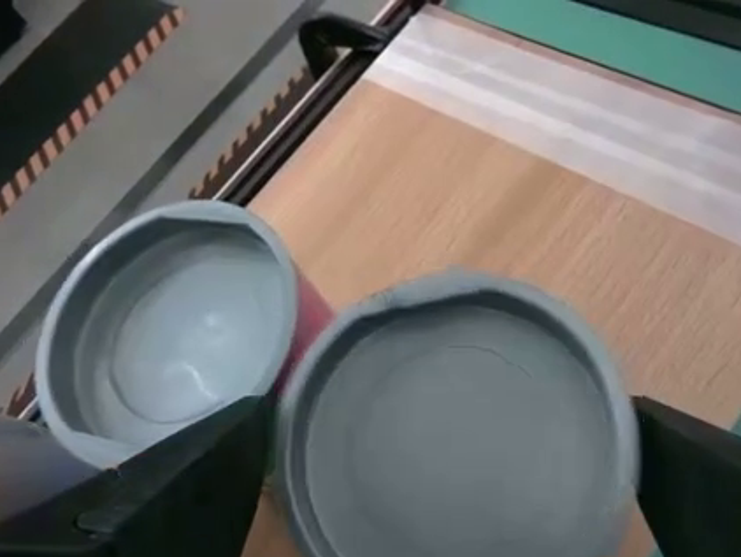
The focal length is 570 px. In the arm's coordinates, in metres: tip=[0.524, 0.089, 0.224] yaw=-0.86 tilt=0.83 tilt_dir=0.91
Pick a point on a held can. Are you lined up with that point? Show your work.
Held can: pixel (457, 448)
Going straight down, the gripper lands at: (447, 420)
Offset right in the image ≈ 0.001 m
Offset up in the image ≈ -0.006 m
Image right, in the arm's axes = (cos(yaw), sin(yaw)) = (cos(-0.86), sin(-0.86)) = (0.652, -0.758)
Image up, in the arm's axes = (-sin(yaw), cos(yaw)) = (0.758, 0.652)
Move = offset right · image right + offset up · image up = 0.001 · (0.652, -0.758) + (-0.006) · (0.758, 0.652) = (-0.004, -0.005) m
Goal = tip + move = (0.524, 0.089) + (-0.004, -0.005) = (0.520, 0.084) m
Distance to move = √((-0.004)² + (-0.005)²) = 0.006 m
Lined up (within 0.02 m)? 0.006 < 0.02, so yes
